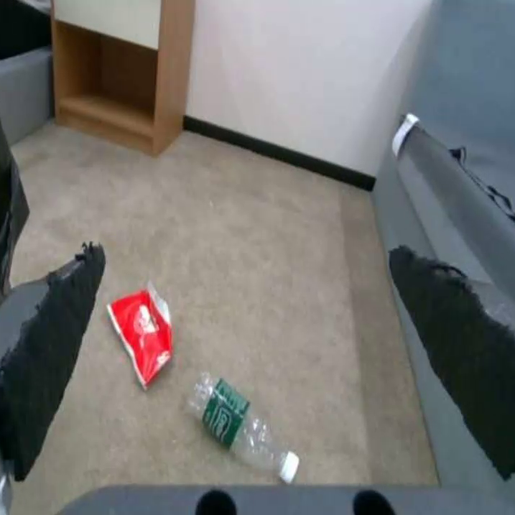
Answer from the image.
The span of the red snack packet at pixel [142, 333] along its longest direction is 14.6cm.
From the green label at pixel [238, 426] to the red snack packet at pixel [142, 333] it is 21.1cm.
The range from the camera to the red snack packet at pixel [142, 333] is 61.9cm.
